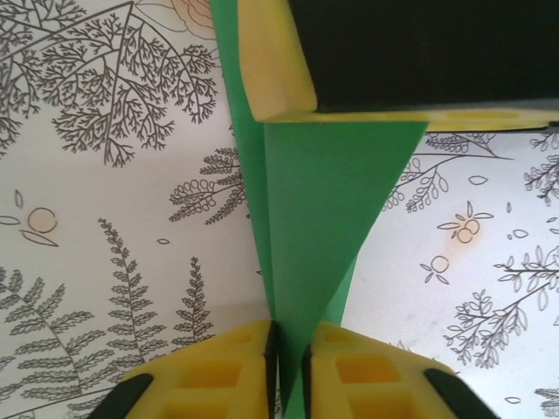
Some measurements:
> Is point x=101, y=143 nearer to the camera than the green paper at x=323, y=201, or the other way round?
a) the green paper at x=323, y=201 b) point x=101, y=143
a
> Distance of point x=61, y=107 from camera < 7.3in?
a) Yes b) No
a
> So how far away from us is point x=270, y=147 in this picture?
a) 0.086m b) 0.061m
a
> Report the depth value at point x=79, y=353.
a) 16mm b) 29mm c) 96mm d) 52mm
c
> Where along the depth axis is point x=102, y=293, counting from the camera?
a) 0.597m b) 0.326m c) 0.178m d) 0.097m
d
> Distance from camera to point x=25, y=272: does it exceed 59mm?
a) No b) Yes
b
